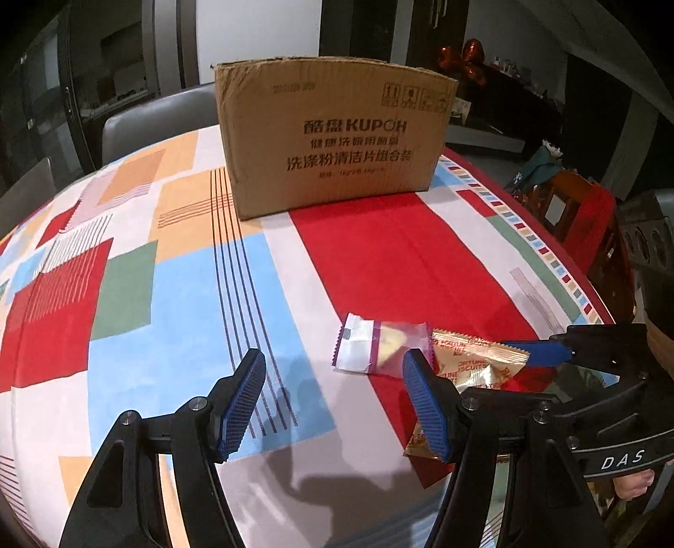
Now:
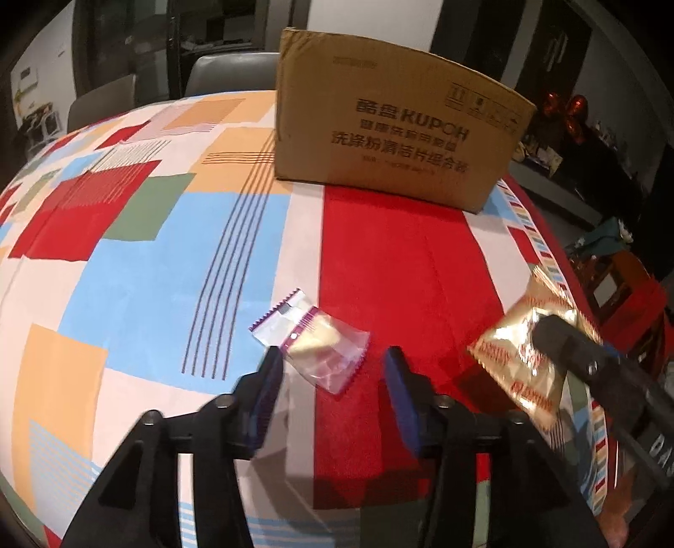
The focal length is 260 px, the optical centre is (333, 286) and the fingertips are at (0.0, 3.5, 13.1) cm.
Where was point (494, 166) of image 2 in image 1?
[433, 145]
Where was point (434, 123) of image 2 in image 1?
[376, 124]
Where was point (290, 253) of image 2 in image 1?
[294, 289]
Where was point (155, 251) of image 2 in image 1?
[158, 334]
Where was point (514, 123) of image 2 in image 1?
[444, 102]
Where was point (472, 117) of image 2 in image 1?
[407, 108]
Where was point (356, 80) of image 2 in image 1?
[299, 104]
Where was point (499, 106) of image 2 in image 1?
[428, 92]
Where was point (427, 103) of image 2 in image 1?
[366, 108]
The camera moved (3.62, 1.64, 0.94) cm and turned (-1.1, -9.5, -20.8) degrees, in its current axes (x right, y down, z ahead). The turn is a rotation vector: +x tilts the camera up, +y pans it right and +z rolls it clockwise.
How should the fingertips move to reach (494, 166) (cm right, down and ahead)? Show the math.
Match in image 1: (433, 145)
Lens distortion: too large to triangulate
Depth: about 20.5 cm
Right of the camera: about 16.2 cm
Down from the camera: about -12.1 cm
Offset = (right, down, depth) - fingertips = (16.2, -12.1, 20.5) - (0.0, 3.5, 13.1) = (16.2, -15.6, 7.4) cm
Between the fingers? no
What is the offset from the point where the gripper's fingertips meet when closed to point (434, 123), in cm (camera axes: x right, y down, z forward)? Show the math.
Match in image 1: (376, 124)
Lens distortion: too large to triangulate
Depth: about 17.9 cm
Right of the camera: about 8.7 cm
Down from the camera: about -14.1 cm
Offset = (right, down, depth) - fingertips = (8.7, -14.1, 17.9) - (0.0, 3.5, 13.1) = (8.7, -17.6, 4.8) cm
Between the fingers? no
